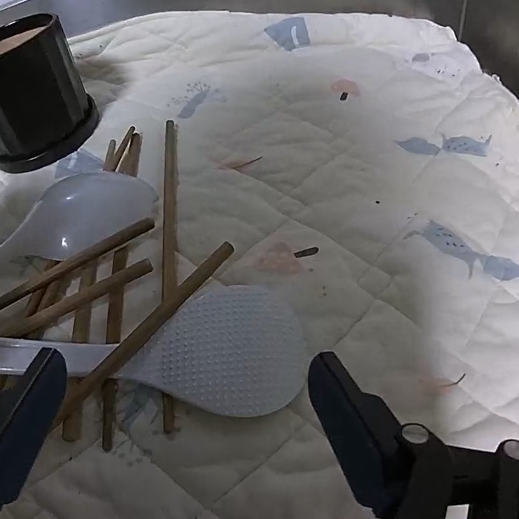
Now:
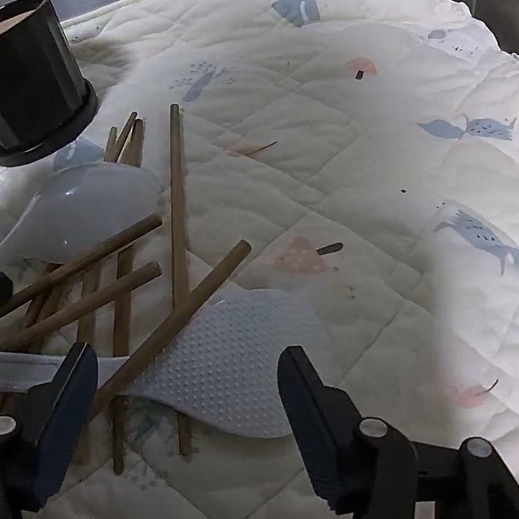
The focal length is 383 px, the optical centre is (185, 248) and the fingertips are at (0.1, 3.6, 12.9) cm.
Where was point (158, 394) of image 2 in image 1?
[146, 377]
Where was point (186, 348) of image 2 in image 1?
[172, 335]
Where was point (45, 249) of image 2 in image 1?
[46, 248]
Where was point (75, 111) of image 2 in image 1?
[77, 124]
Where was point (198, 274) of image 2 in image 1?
[185, 272]
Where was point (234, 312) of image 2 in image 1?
[217, 305]
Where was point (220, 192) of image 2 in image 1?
[210, 202]
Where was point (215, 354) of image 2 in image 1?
[198, 340]
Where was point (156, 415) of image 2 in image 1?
[143, 397]
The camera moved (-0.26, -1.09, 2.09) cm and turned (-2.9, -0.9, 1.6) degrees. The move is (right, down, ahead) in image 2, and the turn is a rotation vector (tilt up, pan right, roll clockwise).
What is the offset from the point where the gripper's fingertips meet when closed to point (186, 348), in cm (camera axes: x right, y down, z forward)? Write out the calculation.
In image 1: (172, 335)
Lens distortion: small
Without the rotation = (172, 335) rotated by (2.9, 0.9, -1.6) degrees = (180, 315)
Parallax in y = 315 - 348 = -33 px
Pixels from centre = 315 - 248 = 67 px
Depth = (focal length · move down - pixels from centre · move ahead) / parallax = (383 · (-1.09) - 67 · 2.09) / (-33) = (-417.47 - 140.03) / (-33) = -557.5 / (-33) = 16.9 cm
Right of the camera = (x - centre x) · depth / focal length = (186 - 185) · 16.9 / 383 = 0.0 cm
Down from the camera = (y - centre y) · depth / focal length = (348 - 248) · 16.9 / 383 = 4.4 cm
From the fingertips = (right, down, depth) - fingertips = (0.0, 4.4, 16.9) - (0.1, 3.6, 12.9) = (-0.1, 0.8, 4.0) cm
Is that point where the fingertips would close? no
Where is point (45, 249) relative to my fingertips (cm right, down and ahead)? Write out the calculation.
In image 1: (46, 248)
Lens distortion: small
Without the rotation = (46, 248) rotated by (2.9, 0.9, -1.6) degrees = (52, 232)
Parallax in y = 232 - 249 = -17 px
Pixels from centre = 232 - 248 = -16 px
Depth = (focal length · move down - pixels from centre · move ahead) / parallax = (383 · (-1.09) - (-16) · 2.09) / (-17) = (-417.47 - (-33.44)) / (-17) = -384.03 / (-17) = 22.6 cm
Right of the camera ≈ -8.6 cm
Down from the camera ≈ 0.1 cm
From the fingertips = (right, down, depth) - fingertips = (-8.6, 0.1, 22.6) - (0.1, 3.6, 12.9) = (-8.7, -3.5, 9.7) cm
Is that point where the fingertips would close? no
